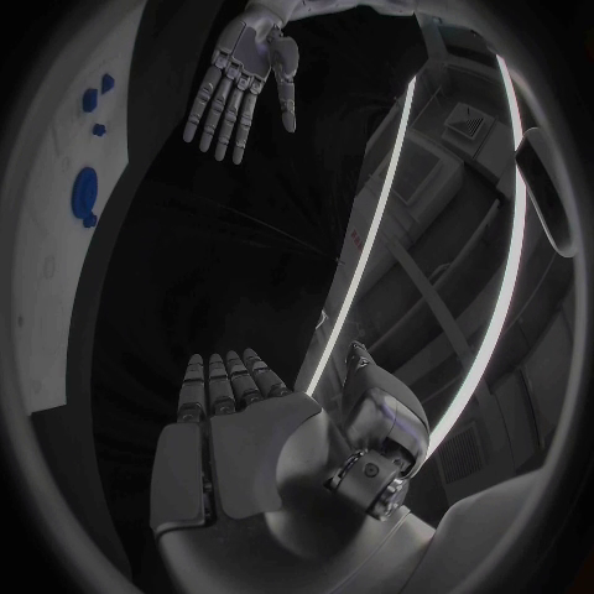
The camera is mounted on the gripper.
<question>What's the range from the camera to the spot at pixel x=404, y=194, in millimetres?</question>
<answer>It's roughly 1820 mm from the lens.</answer>
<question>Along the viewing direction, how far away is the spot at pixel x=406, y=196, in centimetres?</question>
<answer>Close to 179 cm.</answer>
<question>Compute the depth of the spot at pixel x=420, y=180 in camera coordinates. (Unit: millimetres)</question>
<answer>Looks like 1509 mm.</answer>
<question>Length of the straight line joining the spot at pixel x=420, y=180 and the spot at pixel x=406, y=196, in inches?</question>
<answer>They're about 12 in apart.</answer>
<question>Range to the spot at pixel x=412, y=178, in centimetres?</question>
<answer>160 cm from the camera.</answer>
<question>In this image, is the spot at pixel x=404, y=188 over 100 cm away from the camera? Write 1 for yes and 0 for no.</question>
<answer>1</answer>
